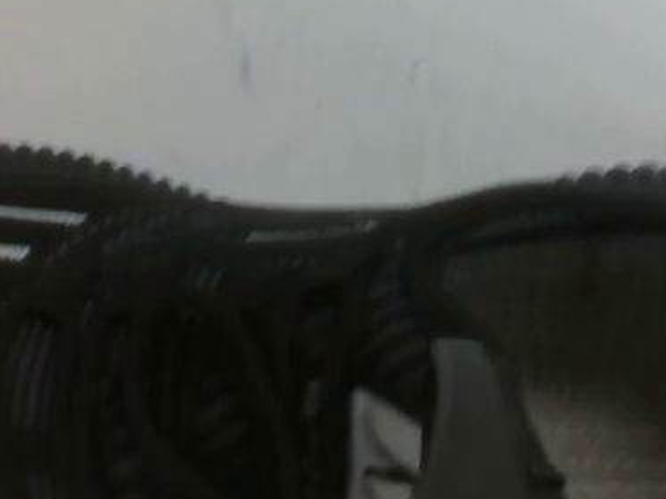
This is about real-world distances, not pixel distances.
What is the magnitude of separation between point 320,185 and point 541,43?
0.197ft

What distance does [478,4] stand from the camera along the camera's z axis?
24.8 cm

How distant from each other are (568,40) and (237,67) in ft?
0.25

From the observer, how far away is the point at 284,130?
25.1 centimetres

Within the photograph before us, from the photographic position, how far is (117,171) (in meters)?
0.24

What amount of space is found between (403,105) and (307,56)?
0.081ft

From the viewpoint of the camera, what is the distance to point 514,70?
0.25 m

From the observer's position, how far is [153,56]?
24.9 cm

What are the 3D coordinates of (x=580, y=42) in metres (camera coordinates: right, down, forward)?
(0.056, -0.047, 0.249)

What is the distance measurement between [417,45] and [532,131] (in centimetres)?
3.3

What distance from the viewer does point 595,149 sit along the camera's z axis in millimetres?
252

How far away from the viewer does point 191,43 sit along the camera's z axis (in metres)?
0.25

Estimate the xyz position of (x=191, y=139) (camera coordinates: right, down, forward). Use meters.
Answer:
(-0.033, -0.026, 0.251)

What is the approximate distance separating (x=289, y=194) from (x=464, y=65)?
0.05 meters

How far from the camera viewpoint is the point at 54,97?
0.821 feet

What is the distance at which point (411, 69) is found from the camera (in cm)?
25.0

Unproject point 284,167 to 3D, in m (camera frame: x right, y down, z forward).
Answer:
(-0.011, -0.019, 0.252)
